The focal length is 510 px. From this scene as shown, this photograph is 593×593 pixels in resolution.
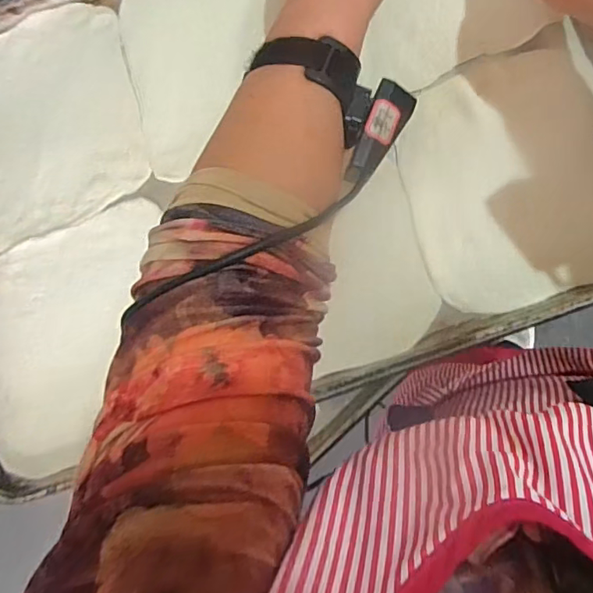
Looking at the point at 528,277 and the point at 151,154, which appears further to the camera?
the point at 151,154

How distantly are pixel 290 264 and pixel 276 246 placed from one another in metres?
0.012

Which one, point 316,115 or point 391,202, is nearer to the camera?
point 316,115

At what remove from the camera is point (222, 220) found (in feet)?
0.849

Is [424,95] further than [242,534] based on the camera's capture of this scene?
Yes

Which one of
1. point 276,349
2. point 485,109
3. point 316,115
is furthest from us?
point 485,109

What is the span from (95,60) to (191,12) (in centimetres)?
9.6

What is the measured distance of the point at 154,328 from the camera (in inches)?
9.82

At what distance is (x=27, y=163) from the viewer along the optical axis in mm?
488

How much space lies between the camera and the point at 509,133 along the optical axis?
36.5 cm

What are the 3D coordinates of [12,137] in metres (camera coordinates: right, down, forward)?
(-0.245, -0.149, 0.489)

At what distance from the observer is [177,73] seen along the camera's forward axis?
1.440ft

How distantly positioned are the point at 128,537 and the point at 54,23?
44.7cm

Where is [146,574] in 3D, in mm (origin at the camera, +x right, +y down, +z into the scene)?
(-44, 85, 201)

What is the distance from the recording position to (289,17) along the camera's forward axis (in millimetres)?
303

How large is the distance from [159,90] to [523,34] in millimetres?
313

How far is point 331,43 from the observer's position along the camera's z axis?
0.289m

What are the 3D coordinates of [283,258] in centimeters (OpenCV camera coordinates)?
(-0.4, -2.3, 27.1)

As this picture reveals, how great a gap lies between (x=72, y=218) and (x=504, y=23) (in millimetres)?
407

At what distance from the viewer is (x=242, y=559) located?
8.33 inches

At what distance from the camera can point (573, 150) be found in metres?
0.352

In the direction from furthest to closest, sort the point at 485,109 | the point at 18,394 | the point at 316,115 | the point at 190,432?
the point at 18,394, the point at 485,109, the point at 316,115, the point at 190,432

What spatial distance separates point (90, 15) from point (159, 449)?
0.409 m
